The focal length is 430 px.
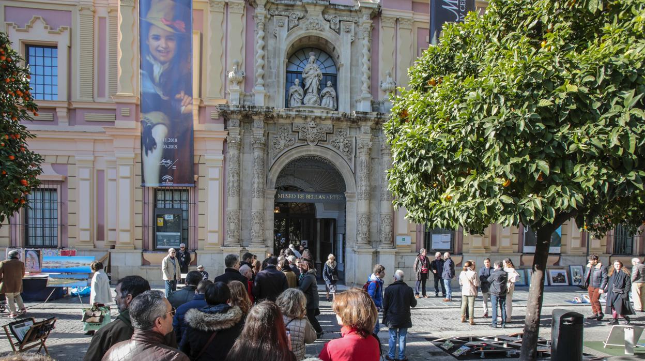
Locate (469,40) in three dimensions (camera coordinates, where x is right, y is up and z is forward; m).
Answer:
(2.75, 2.63, 8.00)

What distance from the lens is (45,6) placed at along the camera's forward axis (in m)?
14.3

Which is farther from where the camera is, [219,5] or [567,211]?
[219,5]

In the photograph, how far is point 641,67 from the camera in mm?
5086

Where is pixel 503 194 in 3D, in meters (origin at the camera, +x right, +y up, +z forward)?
(2.53, -0.19, 5.96)

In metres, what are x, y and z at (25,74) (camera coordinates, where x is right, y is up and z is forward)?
(-6.04, 2.16, 8.65)

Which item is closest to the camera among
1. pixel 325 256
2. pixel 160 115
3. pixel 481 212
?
pixel 481 212

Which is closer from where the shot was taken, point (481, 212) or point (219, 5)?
point (481, 212)

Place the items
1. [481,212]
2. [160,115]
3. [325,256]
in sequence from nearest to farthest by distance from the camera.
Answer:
[481,212] → [160,115] → [325,256]

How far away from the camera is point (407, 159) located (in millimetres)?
7133

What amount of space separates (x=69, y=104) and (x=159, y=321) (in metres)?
13.9

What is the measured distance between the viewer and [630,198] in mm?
6516

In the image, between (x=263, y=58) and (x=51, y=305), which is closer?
(x=51, y=305)

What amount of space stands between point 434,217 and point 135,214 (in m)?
11.0

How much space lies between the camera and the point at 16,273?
9578mm

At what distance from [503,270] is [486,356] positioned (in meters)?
2.82

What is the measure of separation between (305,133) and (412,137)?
8.25 meters

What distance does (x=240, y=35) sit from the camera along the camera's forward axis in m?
14.8

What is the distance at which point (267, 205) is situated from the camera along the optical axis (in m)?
14.8

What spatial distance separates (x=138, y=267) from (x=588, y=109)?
13447mm

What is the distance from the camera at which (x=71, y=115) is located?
14.5 meters

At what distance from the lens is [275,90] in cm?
1504

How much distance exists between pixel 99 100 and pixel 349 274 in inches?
415
